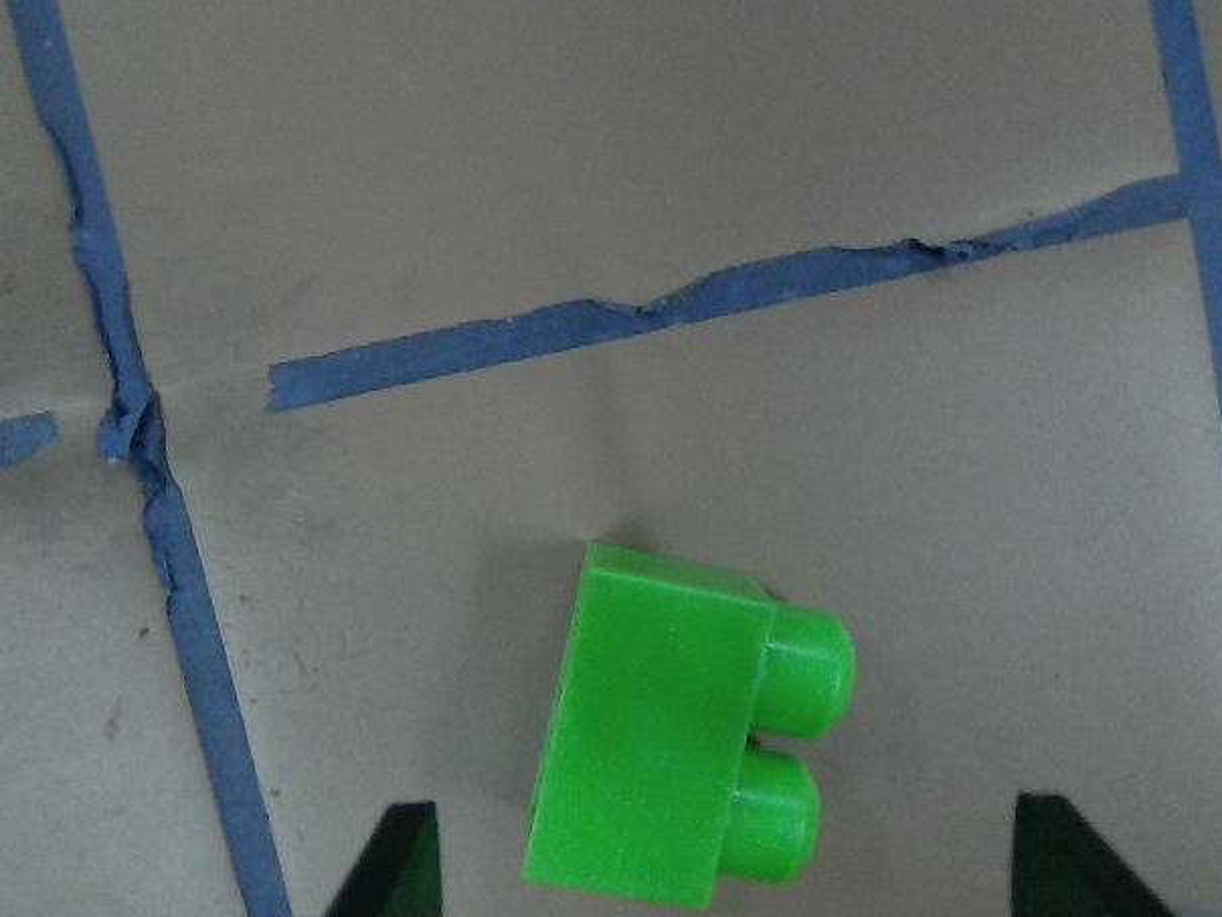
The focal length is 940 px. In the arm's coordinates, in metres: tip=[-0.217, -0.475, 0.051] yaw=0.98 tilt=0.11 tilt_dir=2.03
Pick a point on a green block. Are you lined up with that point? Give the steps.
Green block: pixel (658, 802)
Spot straight below the gripper: (708, 780)
Offset right in the image ≈ -0.009 m
Offset up in the image ≈ -0.004 m
Image right, in the arm's axes = (cos(yaw), sin(yaw)) = (cos(0.98), sin(0.98)) = (0.557, 0.830)
Image up, in the arm's axes = (-sin(yaw), cos(yaw)) = (-0.830, 0.557)
Move = offset right × image right + offset up × image up = -0.009 × (0.557, 0.830) + (-0.004) × (-0.830, 0.557) = (-0.002, -0.010) m
Goal = tip + move = (-0.217, -0.475) + (-0.002, -0.010) = (-0.219, -0.485) m
Length of the move = √((-0.002)² + (-0.010)²) = 0.010 m
Lined up (within 0.02 m)? 0.010 < 0.02, so yes
